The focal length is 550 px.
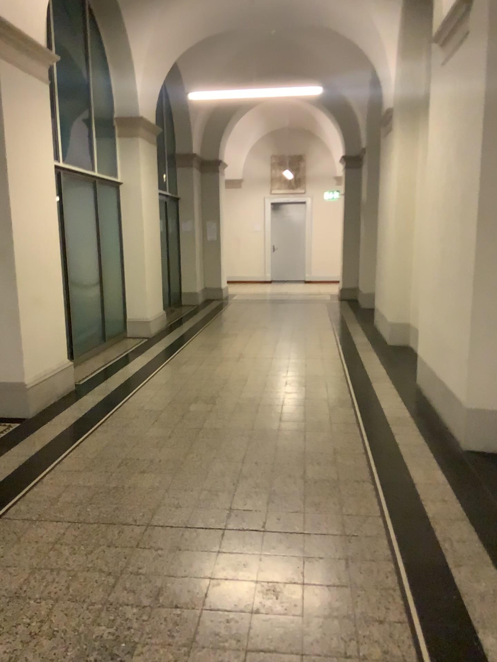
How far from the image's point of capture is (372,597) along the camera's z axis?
2.22 meters

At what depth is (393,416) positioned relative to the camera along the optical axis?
430 centimetres

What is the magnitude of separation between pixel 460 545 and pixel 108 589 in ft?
5.25

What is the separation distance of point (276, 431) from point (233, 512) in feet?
3.94

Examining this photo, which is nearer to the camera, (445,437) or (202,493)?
(202,493)

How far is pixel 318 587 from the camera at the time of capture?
2.30m

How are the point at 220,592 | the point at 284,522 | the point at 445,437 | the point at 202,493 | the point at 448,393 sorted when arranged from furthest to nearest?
the point at 448,393, the point at 445,437, the point at 202,493, the point at 284,522, the point at 220,592

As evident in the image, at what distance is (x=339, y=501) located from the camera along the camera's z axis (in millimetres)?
3000

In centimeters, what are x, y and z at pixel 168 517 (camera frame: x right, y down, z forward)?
(-41, 101, 287)

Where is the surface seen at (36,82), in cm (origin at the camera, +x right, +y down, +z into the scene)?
(-172, -196, 446)

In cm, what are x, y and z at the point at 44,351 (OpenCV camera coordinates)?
(-179, 25, 484)

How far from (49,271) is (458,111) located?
345cm

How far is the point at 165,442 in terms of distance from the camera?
3.90 meters

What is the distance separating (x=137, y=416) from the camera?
4441mm

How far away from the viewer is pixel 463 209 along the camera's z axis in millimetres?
3744

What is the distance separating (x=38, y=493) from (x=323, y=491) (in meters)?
1.62

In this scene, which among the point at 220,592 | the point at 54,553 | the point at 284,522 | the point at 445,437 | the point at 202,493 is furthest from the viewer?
the point at 445,437

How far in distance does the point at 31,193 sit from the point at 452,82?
3320 millimetres

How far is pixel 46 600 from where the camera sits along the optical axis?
88.2 inches

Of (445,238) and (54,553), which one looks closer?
(54,553)

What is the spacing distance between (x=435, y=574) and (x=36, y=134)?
13.7 ft

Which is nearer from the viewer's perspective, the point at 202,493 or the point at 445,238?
the point at 202,493

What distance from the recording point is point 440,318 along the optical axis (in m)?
4.22
